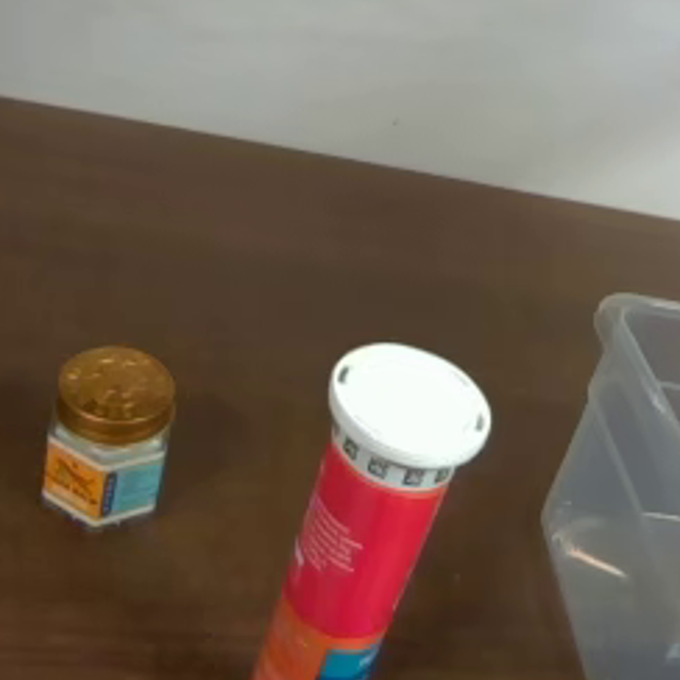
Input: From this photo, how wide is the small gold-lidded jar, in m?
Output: 0.04 metres
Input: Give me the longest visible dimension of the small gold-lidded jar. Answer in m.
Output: 0.06 metres
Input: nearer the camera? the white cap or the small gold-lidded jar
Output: The white cap
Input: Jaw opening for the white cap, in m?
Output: 0.03 metres
